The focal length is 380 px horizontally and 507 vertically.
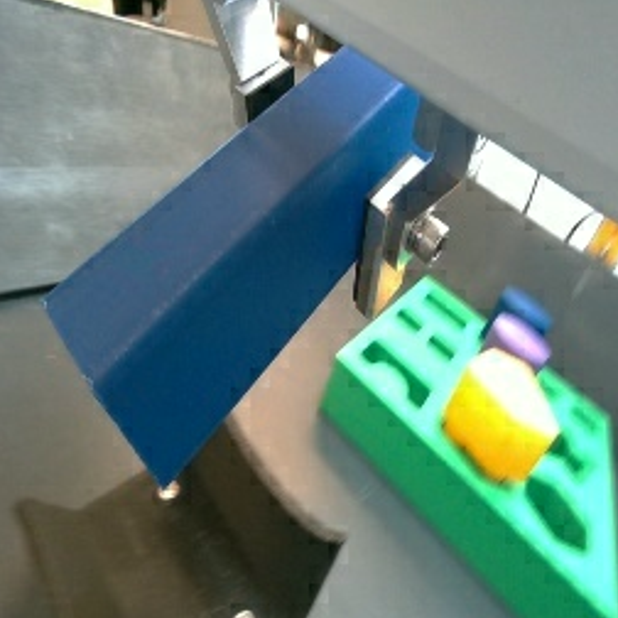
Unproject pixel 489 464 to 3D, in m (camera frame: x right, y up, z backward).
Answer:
(0.132, -0.086, -0.281)

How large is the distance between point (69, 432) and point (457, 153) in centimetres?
26.8

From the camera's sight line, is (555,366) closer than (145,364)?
No

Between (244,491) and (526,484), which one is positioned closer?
(244,491)

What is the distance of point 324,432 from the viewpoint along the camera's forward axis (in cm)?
33.7

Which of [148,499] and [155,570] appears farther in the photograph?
[148,499]

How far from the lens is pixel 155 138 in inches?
16.45

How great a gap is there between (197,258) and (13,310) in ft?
0.959

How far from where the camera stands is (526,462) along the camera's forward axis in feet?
0.895

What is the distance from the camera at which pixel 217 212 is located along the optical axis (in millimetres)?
108

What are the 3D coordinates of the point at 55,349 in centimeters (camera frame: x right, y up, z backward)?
(-19.8, -2.4, -29.3)

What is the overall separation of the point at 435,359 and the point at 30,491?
0.334 meters

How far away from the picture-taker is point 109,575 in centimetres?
20.3

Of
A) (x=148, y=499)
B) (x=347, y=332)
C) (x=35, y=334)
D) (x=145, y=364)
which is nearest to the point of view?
(x=145, y=364)

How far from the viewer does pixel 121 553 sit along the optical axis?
212 millimetres

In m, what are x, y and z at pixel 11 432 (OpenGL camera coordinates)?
(-0.192, -0.060, -0.240)

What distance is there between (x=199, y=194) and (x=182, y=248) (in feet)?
0.055

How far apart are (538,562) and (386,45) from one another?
0.293 metres

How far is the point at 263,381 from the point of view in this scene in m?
0.351

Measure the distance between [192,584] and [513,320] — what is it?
0.327 meters

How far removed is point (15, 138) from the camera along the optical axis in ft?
1.057

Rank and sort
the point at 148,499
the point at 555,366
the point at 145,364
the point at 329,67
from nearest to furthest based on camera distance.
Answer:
the point at 145,364 < the point at 329,67 < the point at 148,499 < the point at 555,366

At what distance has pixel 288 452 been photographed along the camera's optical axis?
309 mm
